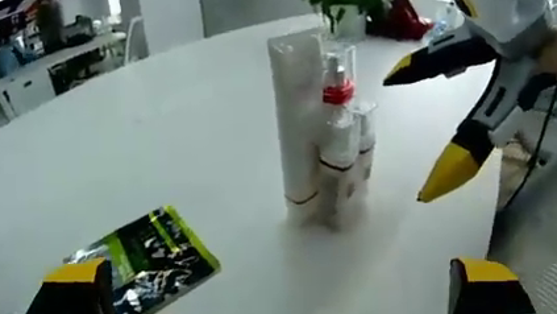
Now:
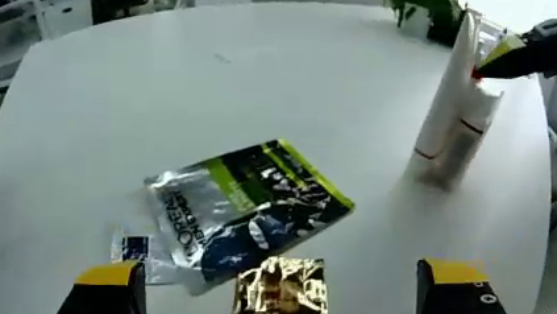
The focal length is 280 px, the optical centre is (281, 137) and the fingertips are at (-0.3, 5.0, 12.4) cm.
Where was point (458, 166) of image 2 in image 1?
[335, 206]
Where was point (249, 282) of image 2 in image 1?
out of view
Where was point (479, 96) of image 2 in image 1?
[329, 130]
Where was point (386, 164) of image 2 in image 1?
[268, 213]
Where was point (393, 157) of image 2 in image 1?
[276, 204]
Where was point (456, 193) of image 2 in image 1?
[350, 232]
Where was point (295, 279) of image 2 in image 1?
out of view
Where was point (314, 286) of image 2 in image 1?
out of view
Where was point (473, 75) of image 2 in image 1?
[327, 102]
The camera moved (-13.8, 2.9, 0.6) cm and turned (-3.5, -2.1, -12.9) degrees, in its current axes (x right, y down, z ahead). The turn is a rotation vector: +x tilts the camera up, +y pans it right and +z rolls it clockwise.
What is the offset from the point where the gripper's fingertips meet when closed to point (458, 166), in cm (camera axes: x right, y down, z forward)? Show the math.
In image 1: (335, 206)
Lens distortion: too large to triangulate
Depth ≈ 24.6 cm
Right of the camera ≈ 18.4 cm
Down from the camera ≈ 3.0 cm
From the fingertips = (right, down, depth) - fingertips = (18.4, 3.0, 24.6) - (-0.3, 5.0, 12.4) = (18.7, -2.0, 12.2) cm
Between the fingers? no
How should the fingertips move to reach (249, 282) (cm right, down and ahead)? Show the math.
In image 1: out of view, so can't triangulate
Depth ≈ 17.4 cm
Right of the camera ≈ -2.2 cm
Down from the camera ≈ 10.0 cm
From the fingertips = (right, down, depth) - fingertips = (-2.2, 10.0, 17.4) - (-0.3, 5.0, 12.4) = (-1.9, 5.0, 5.0) cm
Between the fingers? no
